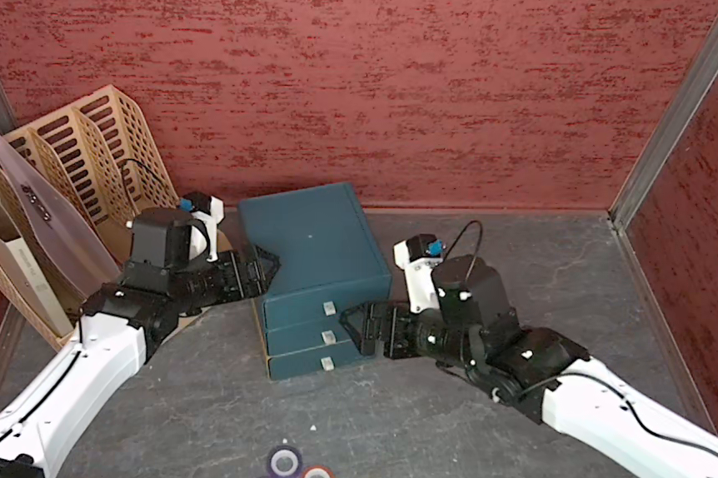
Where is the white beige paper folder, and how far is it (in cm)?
(7, 230), 79.4 cm
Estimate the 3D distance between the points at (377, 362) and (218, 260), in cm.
38.1
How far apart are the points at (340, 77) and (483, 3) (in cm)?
25.3
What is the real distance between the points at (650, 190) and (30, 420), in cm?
117.4
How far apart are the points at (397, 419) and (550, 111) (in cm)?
61.6
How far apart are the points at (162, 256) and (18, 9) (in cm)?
57.4
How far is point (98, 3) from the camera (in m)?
0.93
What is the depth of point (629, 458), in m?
0.51
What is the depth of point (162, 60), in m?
1.01
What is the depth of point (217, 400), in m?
0.97
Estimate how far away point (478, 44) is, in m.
0.98
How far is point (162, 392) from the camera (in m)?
0.98
